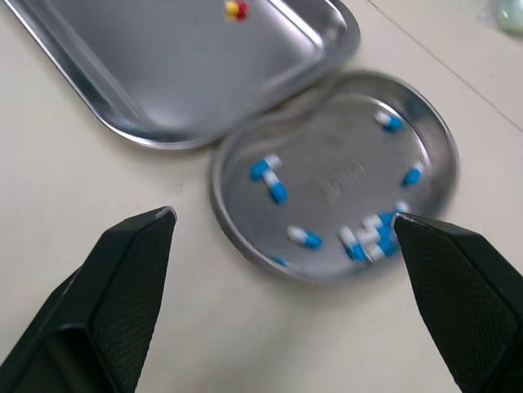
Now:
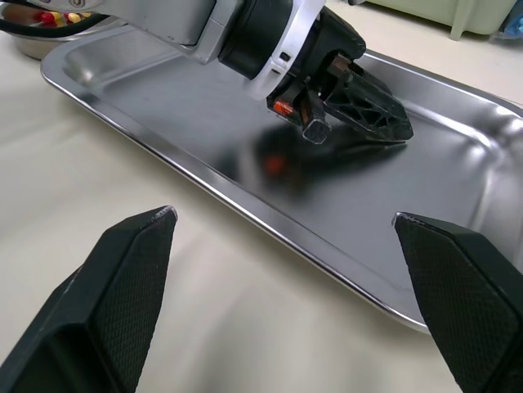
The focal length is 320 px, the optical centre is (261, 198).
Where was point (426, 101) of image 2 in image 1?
out of view
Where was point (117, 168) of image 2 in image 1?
out of view
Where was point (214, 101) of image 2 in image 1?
out of view
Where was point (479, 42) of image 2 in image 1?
out of view
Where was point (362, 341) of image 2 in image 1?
[94, 142]
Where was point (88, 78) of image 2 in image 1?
out of view
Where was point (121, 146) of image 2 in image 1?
out of view
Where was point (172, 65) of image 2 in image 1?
out of view
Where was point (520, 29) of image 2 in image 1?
out of view
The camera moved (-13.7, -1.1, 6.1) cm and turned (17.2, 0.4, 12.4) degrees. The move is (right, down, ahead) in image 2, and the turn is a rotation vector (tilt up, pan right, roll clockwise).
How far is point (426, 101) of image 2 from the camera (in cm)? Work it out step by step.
Same point in image 1: out of view, so can't triangulate
Depth by eye ≈ 24.8 cm
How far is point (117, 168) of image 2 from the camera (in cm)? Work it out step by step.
Same point in image 1: out of view, so can't triangulate
Depth by eye ≈ 17.8 cm
